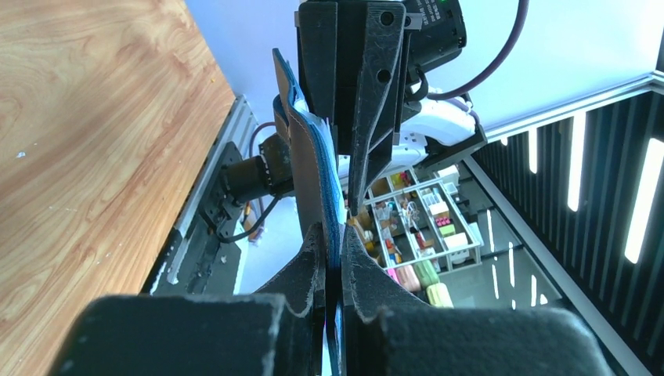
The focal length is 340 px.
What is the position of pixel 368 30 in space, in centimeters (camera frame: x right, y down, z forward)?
(1.7, -9.2, 19.2)

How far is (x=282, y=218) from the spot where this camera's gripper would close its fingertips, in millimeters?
610

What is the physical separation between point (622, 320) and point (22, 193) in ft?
15.495

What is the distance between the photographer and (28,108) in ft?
0.817

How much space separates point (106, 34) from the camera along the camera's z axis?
362mm

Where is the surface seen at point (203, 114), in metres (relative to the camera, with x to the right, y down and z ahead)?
(-0.211, -0.120, 0.527)

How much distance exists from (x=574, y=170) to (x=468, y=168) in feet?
5.866

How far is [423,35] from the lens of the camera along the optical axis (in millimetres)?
273

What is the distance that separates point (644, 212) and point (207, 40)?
3422 mm

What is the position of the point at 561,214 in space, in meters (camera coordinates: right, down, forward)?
(2.563, 0.262, 3.846)

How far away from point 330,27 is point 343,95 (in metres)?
0.039

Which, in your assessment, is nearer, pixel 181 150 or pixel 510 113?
pixel 181 150

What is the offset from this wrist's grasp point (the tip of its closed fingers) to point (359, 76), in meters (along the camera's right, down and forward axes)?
(0.014, -0.084, 0.047)

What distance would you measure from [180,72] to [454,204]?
15.178ft

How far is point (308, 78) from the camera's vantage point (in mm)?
196

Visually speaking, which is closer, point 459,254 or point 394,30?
point 394,30

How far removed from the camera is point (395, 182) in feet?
17.712

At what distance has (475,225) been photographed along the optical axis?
181.33 inches

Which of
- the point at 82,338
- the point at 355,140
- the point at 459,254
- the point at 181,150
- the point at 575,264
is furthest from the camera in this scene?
the point at 459,254

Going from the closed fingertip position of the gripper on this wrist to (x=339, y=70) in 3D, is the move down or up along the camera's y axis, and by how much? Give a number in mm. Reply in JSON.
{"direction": "up", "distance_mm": 90}

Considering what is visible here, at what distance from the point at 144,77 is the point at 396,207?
491.8 cm

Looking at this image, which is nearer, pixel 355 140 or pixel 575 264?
pixel 355 140

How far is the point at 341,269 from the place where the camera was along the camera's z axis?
95 mm

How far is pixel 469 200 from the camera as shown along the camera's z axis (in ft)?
16.033

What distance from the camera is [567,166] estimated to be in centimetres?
349.4

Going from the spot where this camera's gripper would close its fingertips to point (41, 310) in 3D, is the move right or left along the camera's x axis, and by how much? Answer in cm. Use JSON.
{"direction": "left", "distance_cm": 18.9}

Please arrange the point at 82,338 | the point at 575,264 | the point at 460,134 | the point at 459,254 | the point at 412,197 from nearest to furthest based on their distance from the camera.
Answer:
the point at 82,338, the point at 460,134, the point at 575,264, the point at 459,254, the point at 412,197
